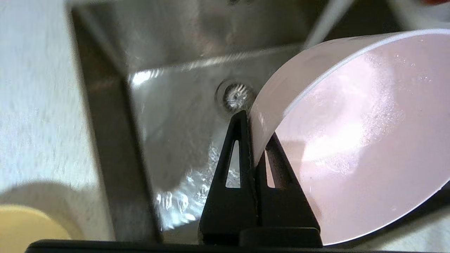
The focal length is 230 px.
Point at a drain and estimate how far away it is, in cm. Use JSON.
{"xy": [235, 93], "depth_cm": 53.8}
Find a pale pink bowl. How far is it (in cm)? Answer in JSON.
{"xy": [357, 95], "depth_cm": 16.0}
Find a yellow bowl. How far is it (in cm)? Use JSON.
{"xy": [27, 226], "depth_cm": 24.1}
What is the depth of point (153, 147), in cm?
47.9
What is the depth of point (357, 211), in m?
0.161
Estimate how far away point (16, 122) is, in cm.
26.4
